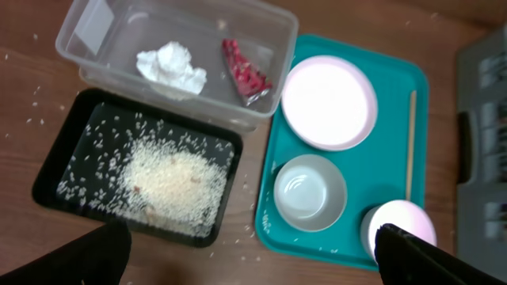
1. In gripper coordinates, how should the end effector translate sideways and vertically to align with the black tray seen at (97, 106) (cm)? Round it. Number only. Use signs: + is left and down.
(26, 6)
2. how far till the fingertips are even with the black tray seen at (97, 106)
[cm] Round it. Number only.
34
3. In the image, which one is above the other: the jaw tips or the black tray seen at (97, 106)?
the black tray seen at (97, 106)
